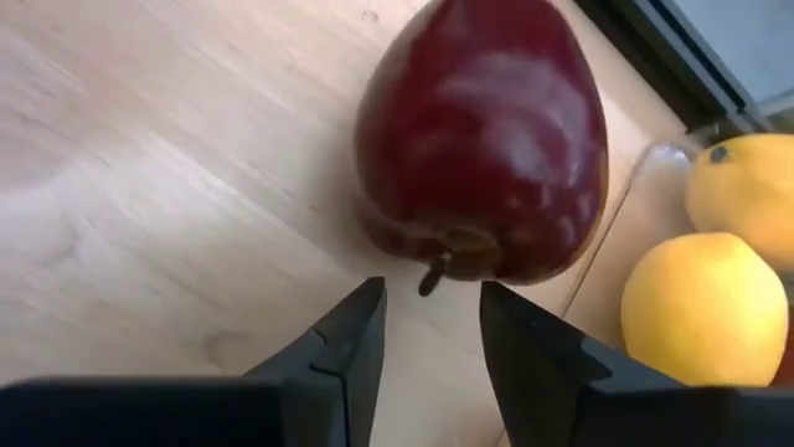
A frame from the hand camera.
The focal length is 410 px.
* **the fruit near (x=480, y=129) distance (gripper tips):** 0.05 metres
